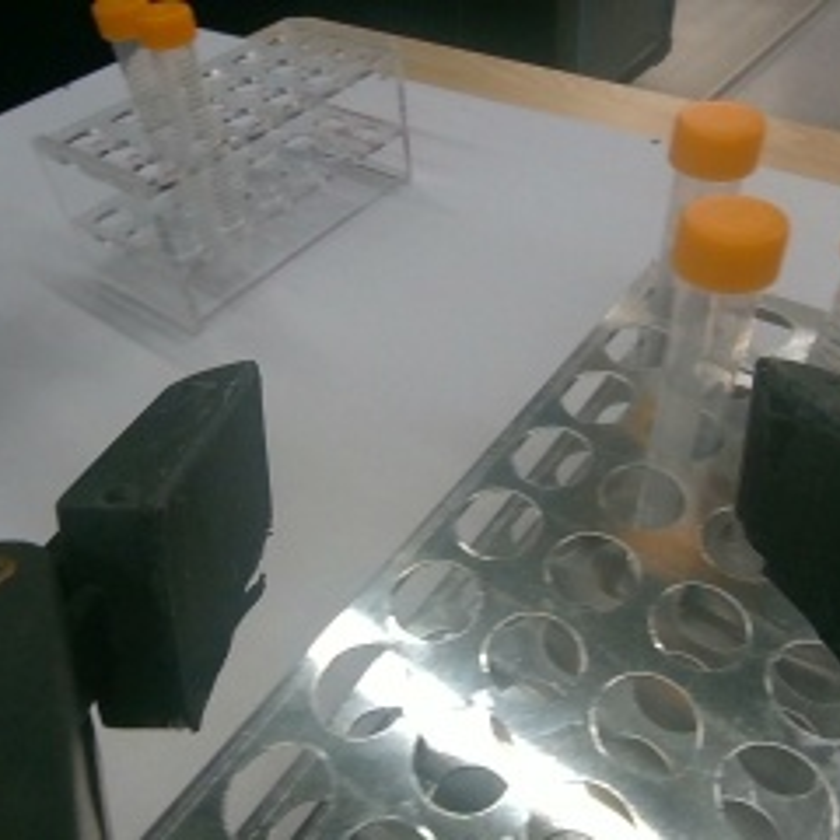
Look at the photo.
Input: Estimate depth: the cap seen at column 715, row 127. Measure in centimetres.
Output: The cap seen at column 715, row 127 sits about 17.5 centimetres away.
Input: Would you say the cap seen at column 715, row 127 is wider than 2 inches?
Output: Nope.
